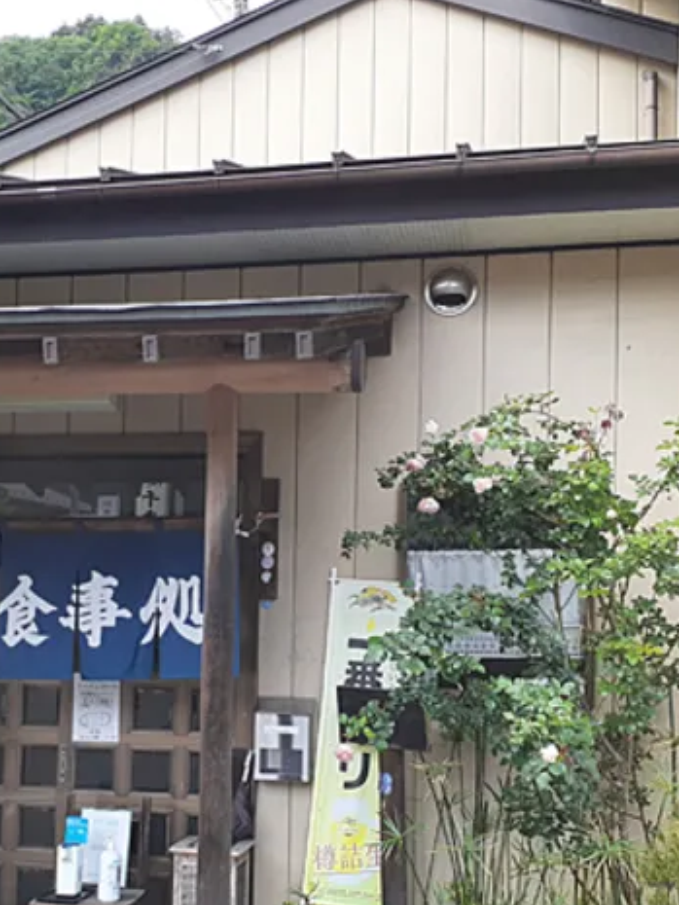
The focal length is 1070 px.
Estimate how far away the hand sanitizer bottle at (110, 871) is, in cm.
551.2
